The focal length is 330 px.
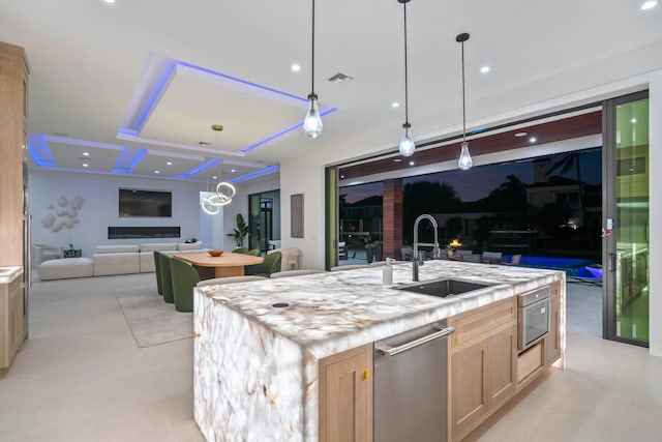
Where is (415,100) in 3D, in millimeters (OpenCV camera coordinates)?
(1137, -1618, 4383)

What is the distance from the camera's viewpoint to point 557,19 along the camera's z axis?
2641 millimetres

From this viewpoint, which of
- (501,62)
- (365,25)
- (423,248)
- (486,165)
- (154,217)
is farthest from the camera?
(154,217)

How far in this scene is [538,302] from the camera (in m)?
2.31

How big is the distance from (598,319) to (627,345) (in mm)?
997

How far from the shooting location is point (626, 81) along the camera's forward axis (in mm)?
3135

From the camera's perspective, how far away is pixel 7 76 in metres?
3.04

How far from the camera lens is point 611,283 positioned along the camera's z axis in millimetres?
3373

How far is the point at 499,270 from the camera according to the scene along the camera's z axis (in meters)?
2.75

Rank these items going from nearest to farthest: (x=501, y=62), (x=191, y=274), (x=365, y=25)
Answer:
(x=365, y=25)
(x=501, y=62)
(x=191, y=274)

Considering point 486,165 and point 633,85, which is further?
point 486,165

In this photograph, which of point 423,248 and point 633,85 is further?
point 423,248

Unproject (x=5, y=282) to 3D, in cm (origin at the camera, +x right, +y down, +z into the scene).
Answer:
(-264, 49, 264)

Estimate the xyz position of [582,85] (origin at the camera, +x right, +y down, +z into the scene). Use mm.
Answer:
(2628, -1414, 3393)

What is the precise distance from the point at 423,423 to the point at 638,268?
10.6 feet

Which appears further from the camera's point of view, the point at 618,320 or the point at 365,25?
the point at 618,320

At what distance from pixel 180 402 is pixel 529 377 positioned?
8.05ft

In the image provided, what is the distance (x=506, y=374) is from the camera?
2047 mm

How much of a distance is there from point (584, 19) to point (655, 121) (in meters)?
1.22

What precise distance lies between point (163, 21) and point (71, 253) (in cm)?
952

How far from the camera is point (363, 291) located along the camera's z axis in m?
1.96

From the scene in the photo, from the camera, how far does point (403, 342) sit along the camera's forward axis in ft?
4.64

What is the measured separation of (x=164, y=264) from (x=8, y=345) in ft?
8.15
